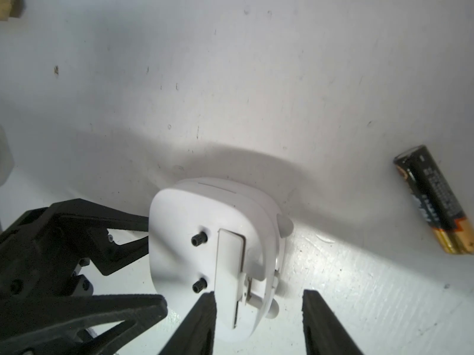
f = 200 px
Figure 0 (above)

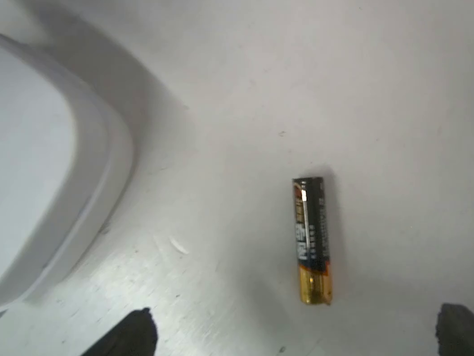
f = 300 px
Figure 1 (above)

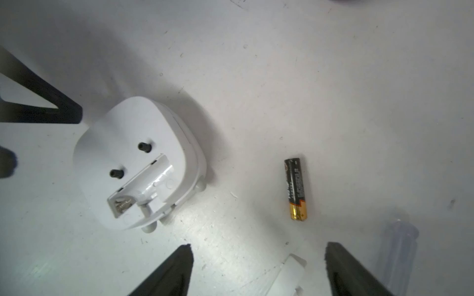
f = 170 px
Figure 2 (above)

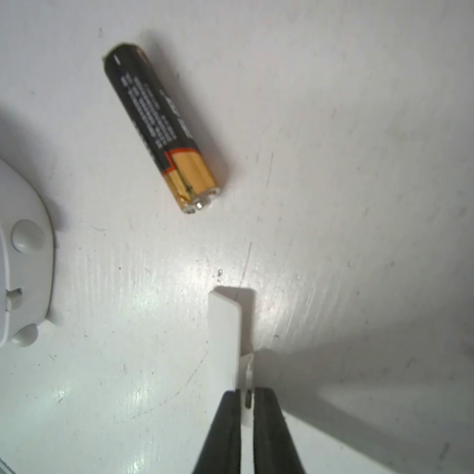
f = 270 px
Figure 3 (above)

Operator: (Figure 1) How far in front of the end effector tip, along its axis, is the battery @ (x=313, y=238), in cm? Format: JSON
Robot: {"value_cm": 3.5}
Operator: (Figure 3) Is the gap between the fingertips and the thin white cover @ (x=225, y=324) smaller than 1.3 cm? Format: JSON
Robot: {"value": false}
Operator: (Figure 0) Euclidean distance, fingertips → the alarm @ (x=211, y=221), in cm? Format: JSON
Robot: {"value_cm": 4.0}
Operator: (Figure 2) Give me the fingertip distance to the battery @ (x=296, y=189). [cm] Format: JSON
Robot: {"value_cm": 6.5}
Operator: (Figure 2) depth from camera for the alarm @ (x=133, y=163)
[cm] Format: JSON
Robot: {"value_cm": 13.1}
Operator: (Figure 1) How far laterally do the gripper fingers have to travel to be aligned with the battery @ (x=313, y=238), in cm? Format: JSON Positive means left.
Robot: {"left_cm": -1.6}
